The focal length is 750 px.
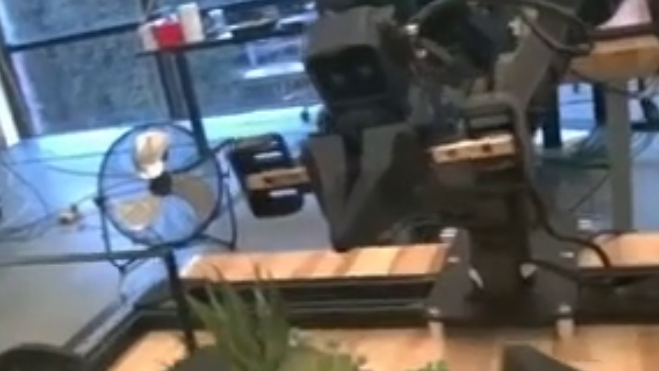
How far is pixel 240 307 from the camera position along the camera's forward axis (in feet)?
1.67

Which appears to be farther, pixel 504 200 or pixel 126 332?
pixel 126 332

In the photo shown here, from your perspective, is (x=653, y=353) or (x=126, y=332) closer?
(x=653, y=353)

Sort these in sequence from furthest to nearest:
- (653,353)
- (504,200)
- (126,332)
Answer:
1. (126,332)
2. (504,200)
3. (653,353)

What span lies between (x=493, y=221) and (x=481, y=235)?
1.9 centimetres

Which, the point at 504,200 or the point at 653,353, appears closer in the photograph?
the point at 653,353

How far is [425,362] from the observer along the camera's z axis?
0.61 metres

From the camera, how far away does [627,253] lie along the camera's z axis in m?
0.72

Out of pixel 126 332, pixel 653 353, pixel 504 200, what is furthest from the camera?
pixel 126 332

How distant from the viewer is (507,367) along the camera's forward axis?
0.10m

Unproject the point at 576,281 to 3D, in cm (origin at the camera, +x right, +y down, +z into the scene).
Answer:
(21.2, 8.4, 64.6)

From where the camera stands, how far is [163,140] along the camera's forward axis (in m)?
3.40

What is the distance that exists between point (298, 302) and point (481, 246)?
194mm

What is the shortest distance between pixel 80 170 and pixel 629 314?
4.19 metres

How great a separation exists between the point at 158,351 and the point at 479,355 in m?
0.31

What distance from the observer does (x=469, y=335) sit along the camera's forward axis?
2.115ft

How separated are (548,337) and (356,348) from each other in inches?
6.40

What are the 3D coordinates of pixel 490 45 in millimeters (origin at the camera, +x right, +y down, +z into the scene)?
(116, -100, 558)

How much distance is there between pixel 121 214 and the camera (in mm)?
3300

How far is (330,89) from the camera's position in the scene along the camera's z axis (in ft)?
1.52

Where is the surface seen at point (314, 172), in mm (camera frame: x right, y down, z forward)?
(-9, -7, 457)

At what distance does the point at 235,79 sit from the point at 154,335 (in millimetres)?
3861

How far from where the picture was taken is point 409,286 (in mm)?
716
